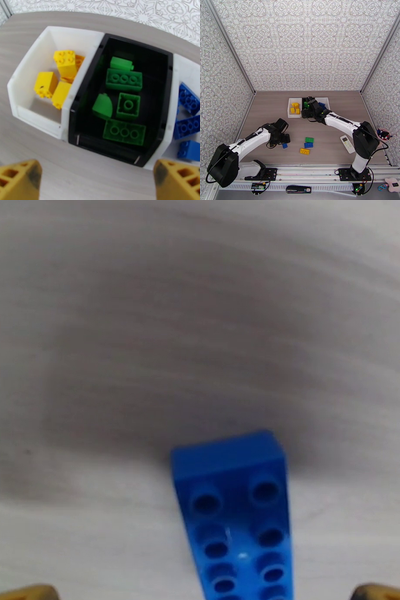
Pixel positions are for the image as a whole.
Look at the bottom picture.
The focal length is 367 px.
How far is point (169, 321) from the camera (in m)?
0.10
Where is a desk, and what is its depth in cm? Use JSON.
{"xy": [52, 356], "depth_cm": 10.0}
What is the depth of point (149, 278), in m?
0.09
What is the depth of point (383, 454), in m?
0.12
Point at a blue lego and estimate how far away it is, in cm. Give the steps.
Pixel: (233, 525)
Endpoints: (187, 538), (289, 518)
Size in pixels = √((289 − 187)² + (538 − 518)²) = 104 px
Physical size ≈ 3.0 cm
Depth = focal length × physical size ÷ size in pixels = 367 × 3.0 ÷ 104 = 10.6 cm
